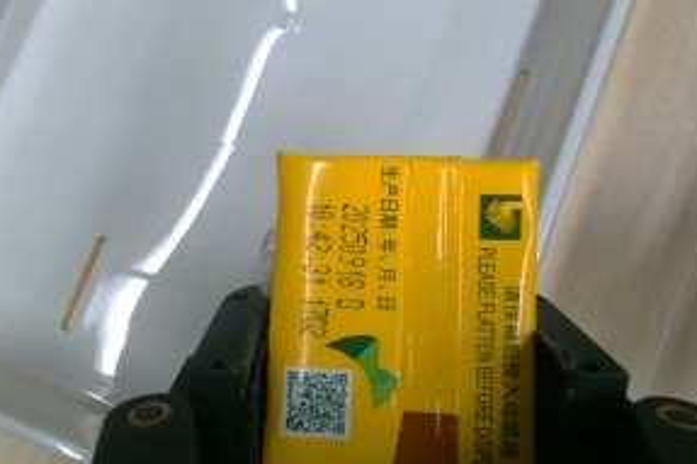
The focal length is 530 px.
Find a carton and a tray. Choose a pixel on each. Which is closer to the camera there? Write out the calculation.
Carton: at (404, 302), depth ~ 8.0 cm
Tray: at (64, 146), depth ~ 18.9 cm
Compare the depths: 8.0 < 18.9
Closer: carton
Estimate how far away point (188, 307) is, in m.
0.186
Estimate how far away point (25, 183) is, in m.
0.188
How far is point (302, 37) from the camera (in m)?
0.195
